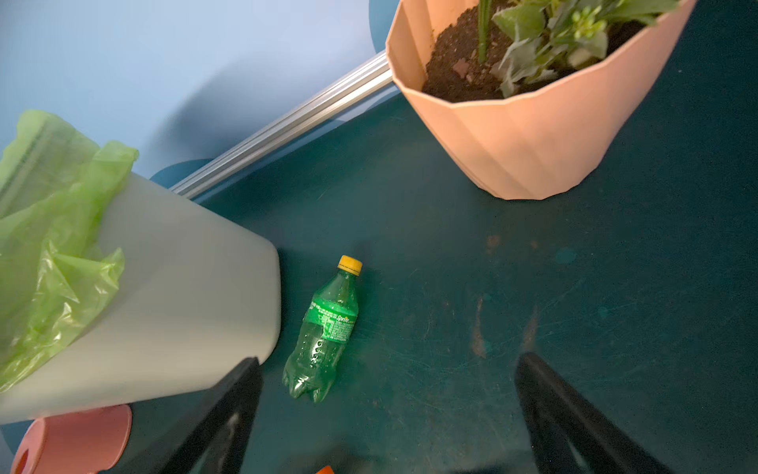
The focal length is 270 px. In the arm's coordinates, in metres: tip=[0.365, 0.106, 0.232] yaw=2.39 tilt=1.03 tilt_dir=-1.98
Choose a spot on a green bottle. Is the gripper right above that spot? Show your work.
Green bottle: pixel (324, 332)
Going straight down, the gripper lands at: (485, 363)
Gap right in the picture ≈ -0.167 m
Gap up in the picture ≈ 0.032 m
Picture right, in the arm's axes = (cos(yaw), sin(yaw)) = (cos(2.39), sin(2.39)) = (-0.731, 0.683)
Picture up, in the arm's axes = (-sin(yaw), cos(yaw)) = (-0.683, -0.731)
Move = gap right × picture right + gap up × picture up = -0.167 × (-0.731, 0.683) + 0.032 × (-0.683, -0.731) = (0.100, -0.137) m
Target = tip + move = (0.365, 0.106) + (0.100, -0.137) = (0.465, -0.031) m
Distance to move = √(0.100² + (-0.137)²) = 0.170 m
Lined up (within 0.02 m)? 0.170 ≥ 0.02, so no
